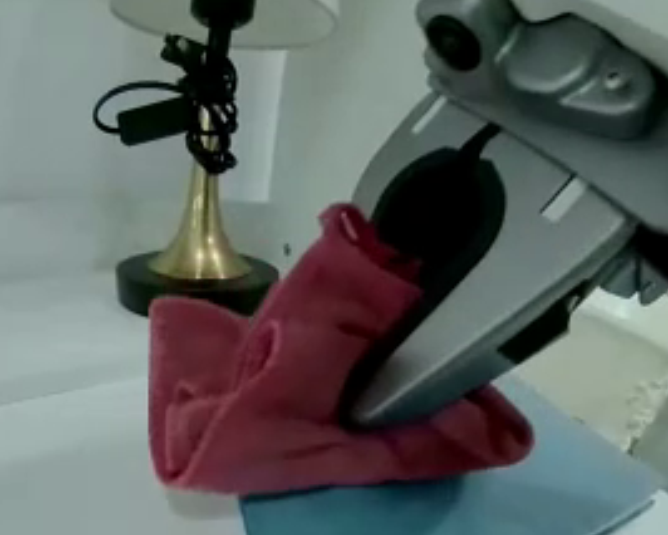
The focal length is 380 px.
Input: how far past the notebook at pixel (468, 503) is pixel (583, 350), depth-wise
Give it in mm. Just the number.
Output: 508
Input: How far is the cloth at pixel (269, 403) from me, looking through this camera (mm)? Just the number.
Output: 103
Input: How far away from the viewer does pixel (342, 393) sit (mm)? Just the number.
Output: 109
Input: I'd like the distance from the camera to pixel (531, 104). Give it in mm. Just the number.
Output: 93
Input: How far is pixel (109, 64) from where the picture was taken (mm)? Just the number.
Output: 328
